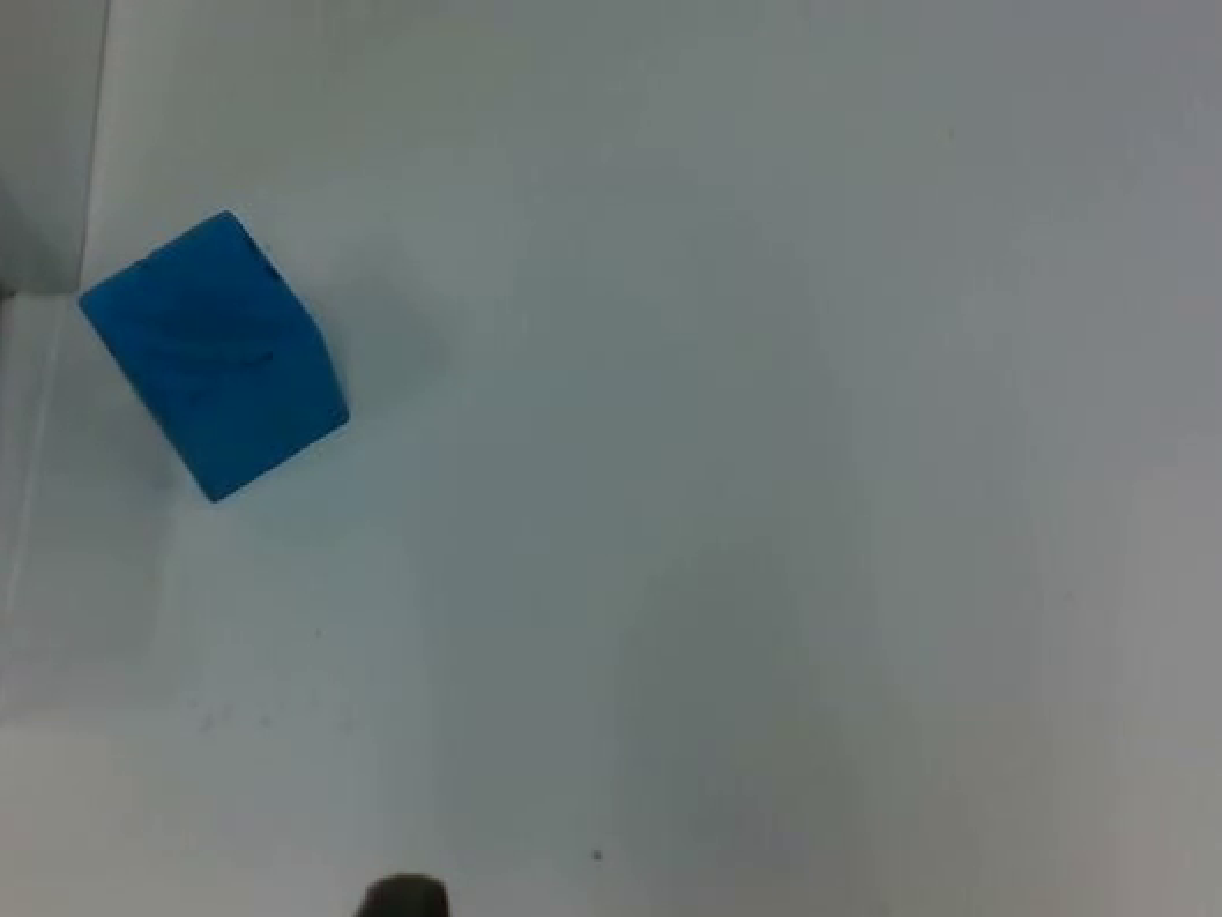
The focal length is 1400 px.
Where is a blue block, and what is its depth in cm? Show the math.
Location: (222, 352)
Endpoints: (155, 251), (289, 453)
Apparent span = sqrt((289 - 155)**2 + (453 - 251)**2) = 242 px
Physical span ~ 6.7 cm
Depth = focal length * physical span / apparent span = 1400 * 6.7 / 242 = 38.8 cm
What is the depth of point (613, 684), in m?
0.391
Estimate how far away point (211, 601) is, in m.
0.406
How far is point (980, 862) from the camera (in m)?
0.368
